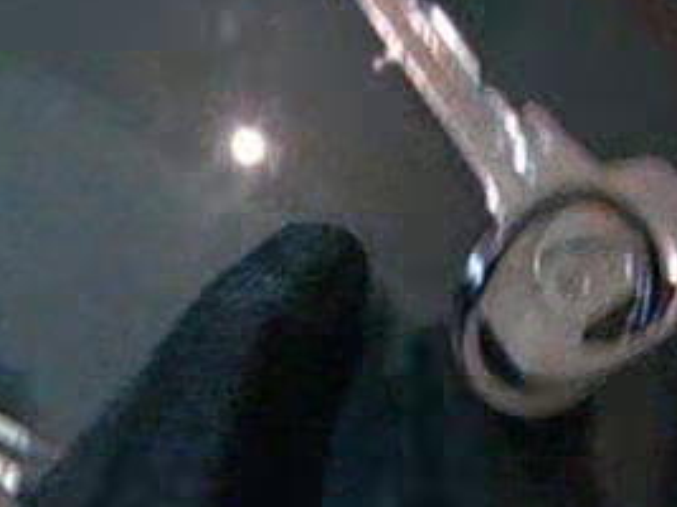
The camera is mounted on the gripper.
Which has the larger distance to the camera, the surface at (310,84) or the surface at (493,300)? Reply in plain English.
Depth comparison of the surface at (310,84) and the surface at (493,300): the farther is the surface at (310,84).
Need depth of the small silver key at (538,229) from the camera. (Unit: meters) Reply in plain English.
The camera is separated from the small silver key at (538,229) by 0.103 m.
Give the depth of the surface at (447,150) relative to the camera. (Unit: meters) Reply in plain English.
The distance from the camera to the surface at (447,150) comes out to 0.128 m.
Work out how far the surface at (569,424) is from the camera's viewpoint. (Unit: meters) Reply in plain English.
The distance from the camera to the surface at (569,424) comes out to 0.114 m.
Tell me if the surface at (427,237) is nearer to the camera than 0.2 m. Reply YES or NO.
YES.
